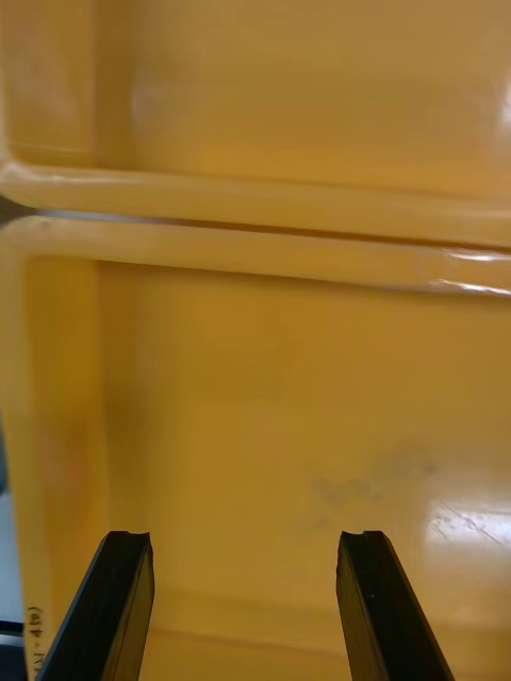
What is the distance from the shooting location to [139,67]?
19.7 centimetres

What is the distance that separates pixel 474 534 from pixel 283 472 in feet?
0.408

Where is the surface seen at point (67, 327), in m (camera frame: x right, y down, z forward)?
(-0.087, -0.006, 0.203)

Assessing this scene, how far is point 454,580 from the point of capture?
0.876 feet

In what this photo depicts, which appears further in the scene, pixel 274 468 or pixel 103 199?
pixel 274 468

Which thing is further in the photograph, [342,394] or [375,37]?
[342,394]

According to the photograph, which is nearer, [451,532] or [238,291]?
[238,291]

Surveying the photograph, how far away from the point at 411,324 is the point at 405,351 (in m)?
0.016

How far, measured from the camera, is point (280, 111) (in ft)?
0.649

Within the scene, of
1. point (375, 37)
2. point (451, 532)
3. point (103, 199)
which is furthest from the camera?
point (451, 532)

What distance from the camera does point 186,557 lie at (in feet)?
0.909

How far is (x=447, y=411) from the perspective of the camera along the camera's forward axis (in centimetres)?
23.5

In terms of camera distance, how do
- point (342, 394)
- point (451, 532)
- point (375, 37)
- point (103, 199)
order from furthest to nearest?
point (451, 532) > point (342, 394) > point (375, 37) > point (103, 199)

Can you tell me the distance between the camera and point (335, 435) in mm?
245

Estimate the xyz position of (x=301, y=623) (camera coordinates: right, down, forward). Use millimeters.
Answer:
(38, 195, 286)

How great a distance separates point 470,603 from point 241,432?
0.191 metres

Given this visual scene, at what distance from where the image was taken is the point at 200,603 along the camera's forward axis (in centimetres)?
28.8

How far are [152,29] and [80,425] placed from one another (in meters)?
0.198

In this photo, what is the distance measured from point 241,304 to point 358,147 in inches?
3.79

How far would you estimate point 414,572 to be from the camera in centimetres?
26.8

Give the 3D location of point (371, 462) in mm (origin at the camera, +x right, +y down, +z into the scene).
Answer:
(74, 72, 248)

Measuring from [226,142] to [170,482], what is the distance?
198mm

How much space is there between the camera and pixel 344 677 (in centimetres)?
28.1
